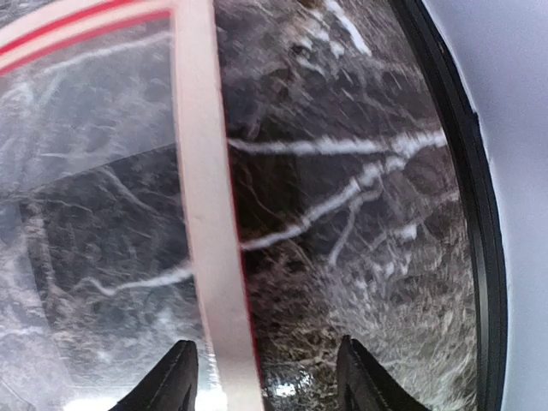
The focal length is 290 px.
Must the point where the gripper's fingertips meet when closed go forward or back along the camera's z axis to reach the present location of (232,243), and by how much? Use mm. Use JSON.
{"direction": "forward", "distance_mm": 22}

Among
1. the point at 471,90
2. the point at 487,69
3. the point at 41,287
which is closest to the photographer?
the point at 41,287

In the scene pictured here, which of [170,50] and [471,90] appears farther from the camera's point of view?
[471,90]

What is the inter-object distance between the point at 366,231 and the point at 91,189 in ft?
0.417

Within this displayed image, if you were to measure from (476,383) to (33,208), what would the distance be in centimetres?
26.9

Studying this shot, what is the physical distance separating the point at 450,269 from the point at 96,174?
17.8 cm

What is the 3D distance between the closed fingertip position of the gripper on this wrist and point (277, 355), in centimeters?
3.2

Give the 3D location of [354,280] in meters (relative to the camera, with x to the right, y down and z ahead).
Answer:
(0.039, 0.033, 0.123)

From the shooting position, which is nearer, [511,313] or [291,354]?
[291,354]

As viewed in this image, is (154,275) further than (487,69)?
No

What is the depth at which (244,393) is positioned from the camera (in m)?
0.115

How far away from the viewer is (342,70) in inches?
4.98

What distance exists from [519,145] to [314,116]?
15.2 cm

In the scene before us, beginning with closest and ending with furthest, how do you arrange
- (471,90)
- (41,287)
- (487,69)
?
1. (41,287)
2. (487,69)
3. (471,90)

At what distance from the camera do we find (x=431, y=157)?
5.00 inches

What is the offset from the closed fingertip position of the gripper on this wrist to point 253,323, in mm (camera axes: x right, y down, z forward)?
(-6, -1, 27)

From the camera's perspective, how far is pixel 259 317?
0.121m

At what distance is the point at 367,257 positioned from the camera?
124 millimetres

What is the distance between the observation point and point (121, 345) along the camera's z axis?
11.7 centimetres

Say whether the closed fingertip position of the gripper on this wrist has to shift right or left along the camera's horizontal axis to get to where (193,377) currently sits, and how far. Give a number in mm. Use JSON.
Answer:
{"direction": "left", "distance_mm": 26}

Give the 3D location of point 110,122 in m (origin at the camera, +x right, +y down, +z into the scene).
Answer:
(-0.073, -0.039, 0.121)

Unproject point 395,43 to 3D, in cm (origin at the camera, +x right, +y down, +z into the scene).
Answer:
(6.8, -8.6, 12.9)

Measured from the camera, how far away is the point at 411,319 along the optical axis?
0.406 feet

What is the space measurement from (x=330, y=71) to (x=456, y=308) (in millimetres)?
136

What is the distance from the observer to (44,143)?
0.390 feet

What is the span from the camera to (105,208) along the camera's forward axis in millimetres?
120

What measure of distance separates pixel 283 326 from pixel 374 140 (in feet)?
0.304
